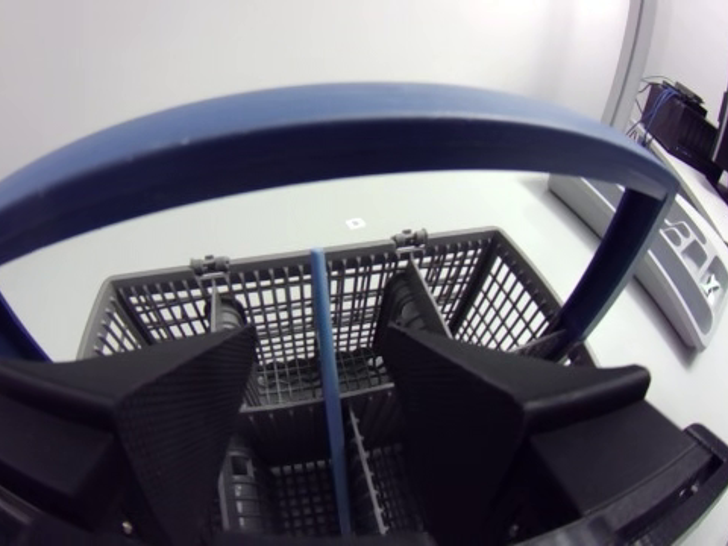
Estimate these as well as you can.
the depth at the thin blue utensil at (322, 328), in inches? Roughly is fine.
4 inches
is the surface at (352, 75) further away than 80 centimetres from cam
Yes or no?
no
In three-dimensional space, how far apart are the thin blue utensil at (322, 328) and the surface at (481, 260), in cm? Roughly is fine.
13 centimetres
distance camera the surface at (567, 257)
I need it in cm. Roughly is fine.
36 centimetres
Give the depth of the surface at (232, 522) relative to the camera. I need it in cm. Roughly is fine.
9 centimetres
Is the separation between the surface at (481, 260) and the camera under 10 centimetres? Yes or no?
no
